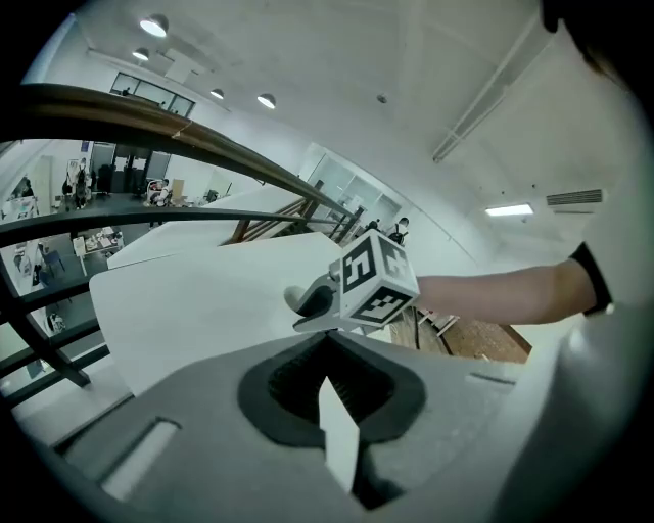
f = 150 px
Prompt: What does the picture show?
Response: A fisheye view from a gripper shows a person's arm by a cube with black and white markers, in front of a white surface and a railing overlooking a large white room.

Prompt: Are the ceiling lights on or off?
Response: The ceiling lights are on.

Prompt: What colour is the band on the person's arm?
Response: Black

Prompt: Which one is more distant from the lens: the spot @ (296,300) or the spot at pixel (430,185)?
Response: spot at pixel (430,185)

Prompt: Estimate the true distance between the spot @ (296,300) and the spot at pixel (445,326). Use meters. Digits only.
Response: 5.22

